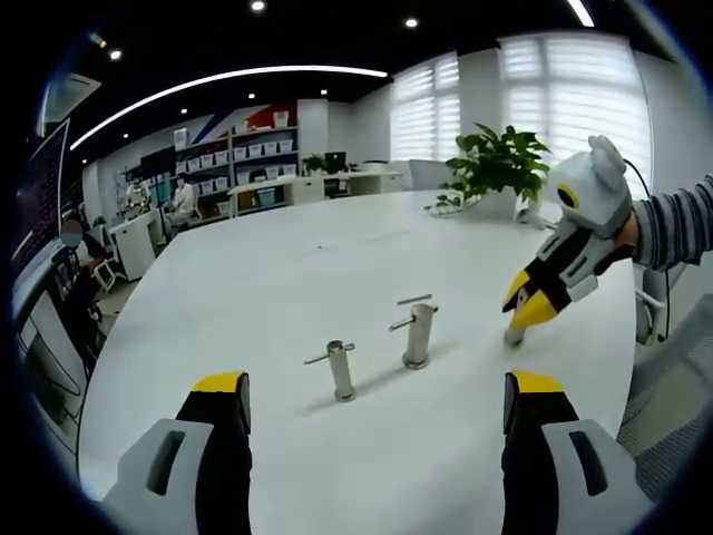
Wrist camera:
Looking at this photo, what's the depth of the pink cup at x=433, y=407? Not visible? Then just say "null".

null

